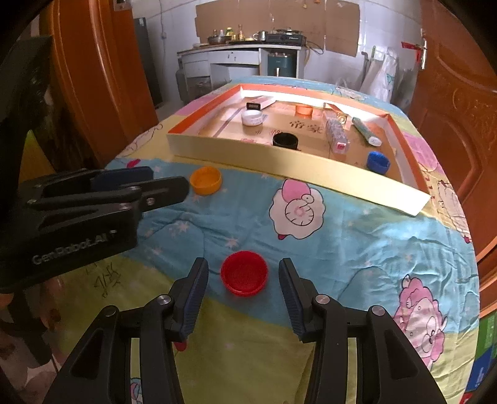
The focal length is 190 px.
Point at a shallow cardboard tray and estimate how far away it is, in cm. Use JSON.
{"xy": [280, 160], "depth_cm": 17.2}
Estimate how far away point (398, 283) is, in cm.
10.7
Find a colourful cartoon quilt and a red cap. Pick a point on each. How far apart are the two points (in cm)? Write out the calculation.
Colourful cartoon quilt: pixel (341, 236), depth ≈ 13.9 cm
Red cap: pixel (244, 272), depth ≈ 12.6 cm
Difference across the image ≈ 8.1 cm
Depth difference = 13.9 - 12.6 = 1.3 cm
Distance = sqrt(difference across the image^2 + depth difference^2) = sqrt(8.1^2 + 1.3^2) = 8.2 cm
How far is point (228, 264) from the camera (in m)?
0.12
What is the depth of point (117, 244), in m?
0.07
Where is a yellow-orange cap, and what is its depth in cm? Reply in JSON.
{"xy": [205, 180], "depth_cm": 18.1}
